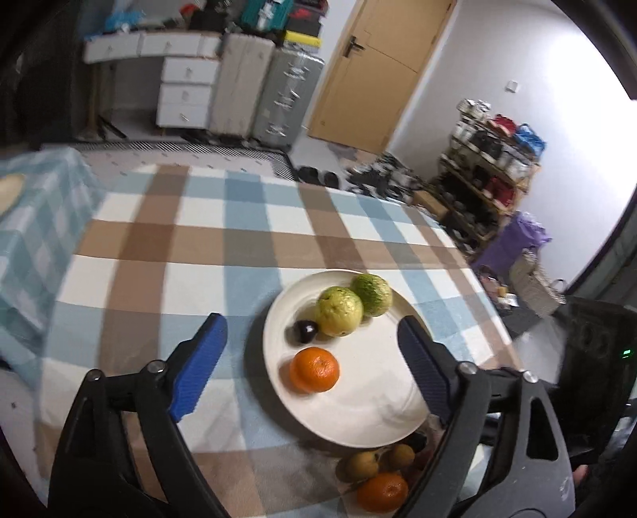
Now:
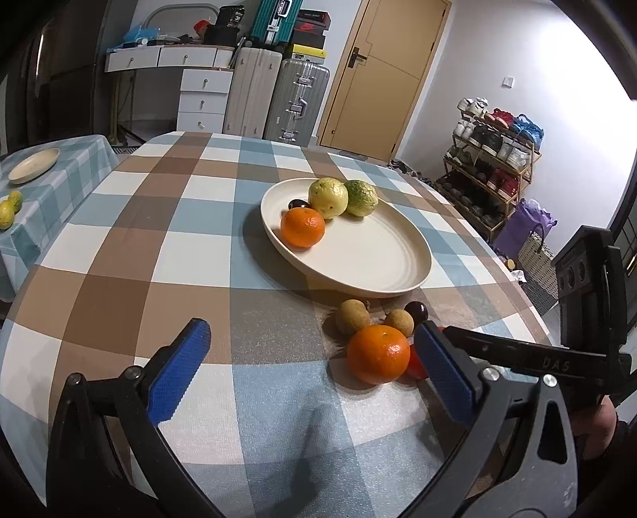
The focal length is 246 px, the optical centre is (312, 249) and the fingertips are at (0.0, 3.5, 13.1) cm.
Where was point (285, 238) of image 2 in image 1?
[293, 384]
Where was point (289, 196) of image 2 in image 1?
[293, 302]
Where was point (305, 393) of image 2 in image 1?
out of view
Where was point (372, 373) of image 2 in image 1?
[375, 511]
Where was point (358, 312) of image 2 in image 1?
[366, 466]
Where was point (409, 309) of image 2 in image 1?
[412, 442]
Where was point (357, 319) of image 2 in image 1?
[365, 471]
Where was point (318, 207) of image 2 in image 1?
[329, 333]
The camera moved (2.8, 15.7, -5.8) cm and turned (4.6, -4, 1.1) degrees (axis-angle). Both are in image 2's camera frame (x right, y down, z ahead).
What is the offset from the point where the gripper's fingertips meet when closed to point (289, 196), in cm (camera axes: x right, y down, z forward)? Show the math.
In image 1: (293, 302)
Lens distortion: small
With the camera's turn undone = (293, 302) rotated by (-4.6, 4, -1.1) degrees = (311, 323)
Shift in y = 323 - 196 = 127 px
Pixels from centre = 323 - 249 = 74 px
Depth = (focal length * move down - pixels from centre * move ahead) / shift = (246 * 15.7 - 74 * (-5.8)) / 127 = (3862.2 - (-429.2)) / 127 = 4291.4 / 127 = 33.8 cm
Right of the camera ~ -3.1 cm
Down from the camera ~ -7.5 cm
From the fingertips = (right, down, depth) - fingertips = (-3.1, -7.5, 33.8) - (0.0, 3.5, 13.1) = (-3.1, -11.0, 20.7) cm
Between the fingers? no
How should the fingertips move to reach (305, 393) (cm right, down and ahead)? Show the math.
In image 1: out of view, so can't triangulate
Depth by eye ~ 15.3 cm
Right of the camera ~ -0.4 cm
Down from the camera ~ 10.2 cm
From the fingertips = (right, down, depth) - fingertips = (-0.4, 10.2, 15.3) - (0.0, 3.5, 13.1) = (-0.4, 6.7, 2.2) cm
Between the fingers? no
